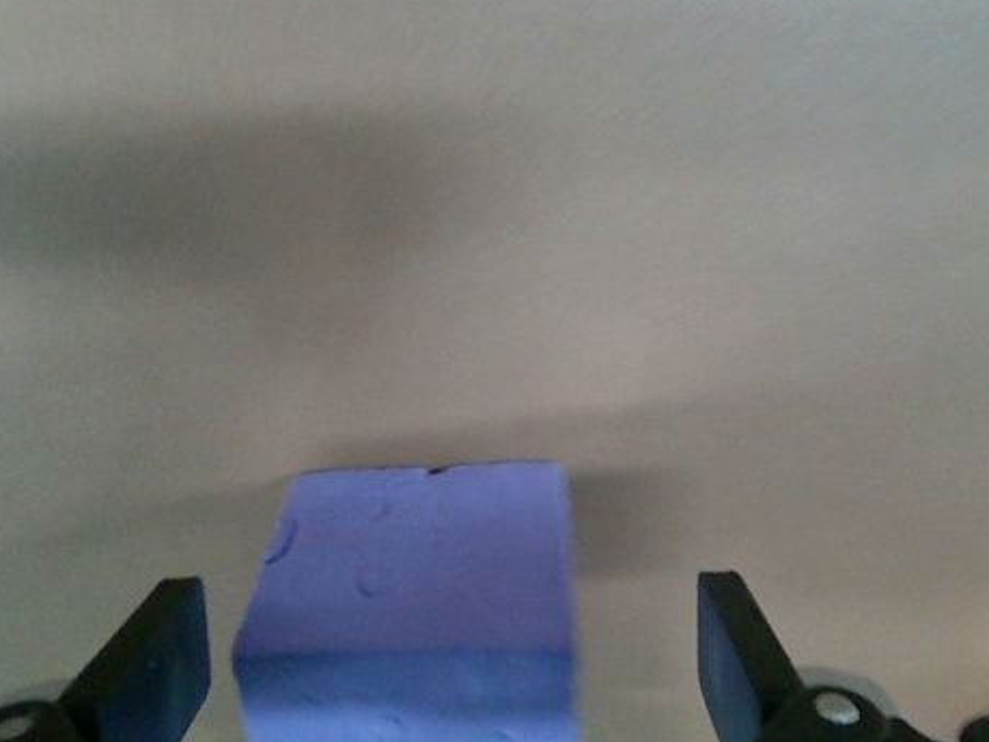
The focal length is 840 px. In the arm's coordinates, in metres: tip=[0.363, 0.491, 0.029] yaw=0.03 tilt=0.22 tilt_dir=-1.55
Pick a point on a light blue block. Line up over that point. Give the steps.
Light blue block: at (404, 650)
Where the gripper would land: (456, 585)
Error right in the picture ≈ -0.007 m
Error up in the picture ≈ 0.010 m (measured in the arm's xy plane; from this camera angle, the point appears below the landing spot)
Picture right, in the arm's axes = (cos(yaw), sin(yaw)) = (cos(0.03), sin(0.03)) = (1.000, 0.030)
Picture up, in the arm's axes = (-sin(yaw), cos(yaw)) = (-0.030, 1.000)
Move = error right * picture right + error up * picture up = -0.007 * (1.000, 0.030) + 0.010 * (-0.030, 1.000) = (-0.007, 0.010) m
Goal = tip + move = (0.363, 0.491) + (-0.007, 0.010) = (0.356, 0.501) m
Length of the move = sqrt((-0.007)^2 + 0.010^2) = 0.012 m
Lined up already (within 0.02 m)? 0.012 < 0.02, so yes
